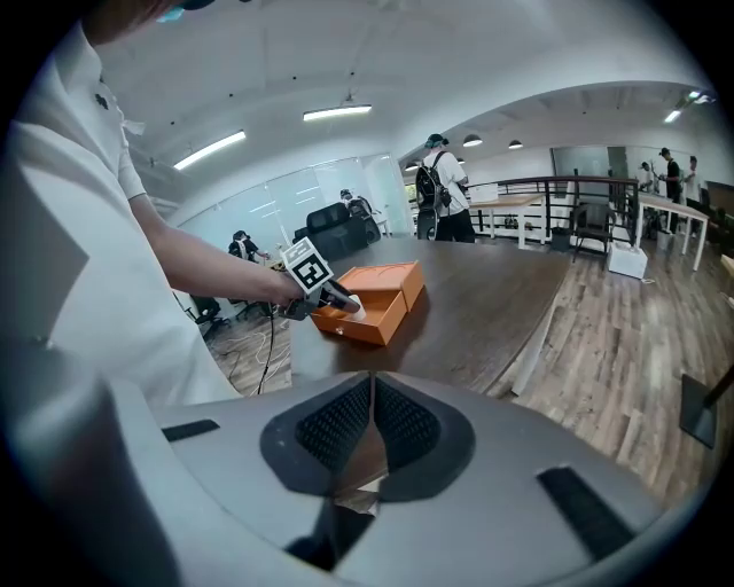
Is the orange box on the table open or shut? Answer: The orange box is open.
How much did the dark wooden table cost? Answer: Can't tell from the photo.
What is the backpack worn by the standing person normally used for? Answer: Carrying belongings.
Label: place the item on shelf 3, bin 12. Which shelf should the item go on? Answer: Shelf 3.
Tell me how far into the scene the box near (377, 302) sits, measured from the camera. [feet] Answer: 1.5 ft.
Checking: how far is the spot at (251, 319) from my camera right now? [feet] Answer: 9.8 ft.
